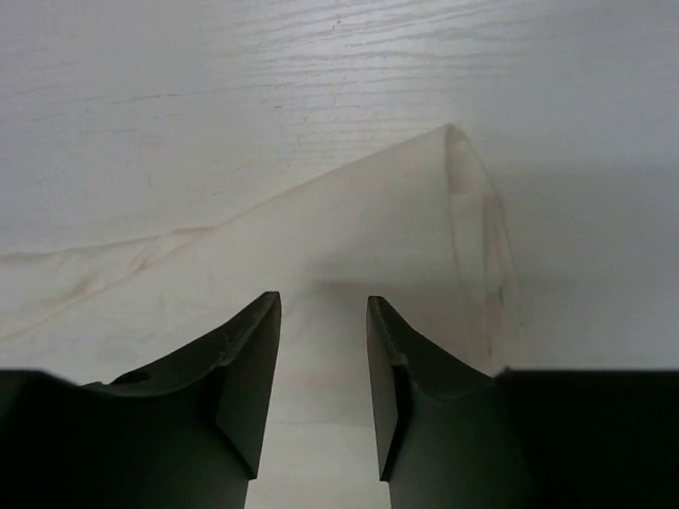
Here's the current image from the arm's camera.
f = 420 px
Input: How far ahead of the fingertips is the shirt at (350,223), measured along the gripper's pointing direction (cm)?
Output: 5.4 cm more.
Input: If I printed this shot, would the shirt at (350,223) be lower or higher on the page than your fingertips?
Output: The shirt at (350,223) is higher in the shot.
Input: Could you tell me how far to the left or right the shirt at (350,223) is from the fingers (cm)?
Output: About 1.1 cm right, I think.
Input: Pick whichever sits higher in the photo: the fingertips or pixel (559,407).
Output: In the photo, the fingertips appear higher than pixel (559,407).
